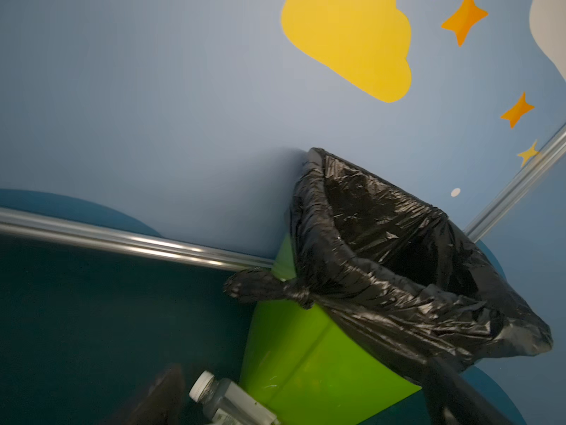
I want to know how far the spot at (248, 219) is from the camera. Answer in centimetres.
53.7 centimetres
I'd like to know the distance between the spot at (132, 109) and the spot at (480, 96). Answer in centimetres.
61.7 centimetres
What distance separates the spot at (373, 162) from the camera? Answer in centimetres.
49.7 centimetres
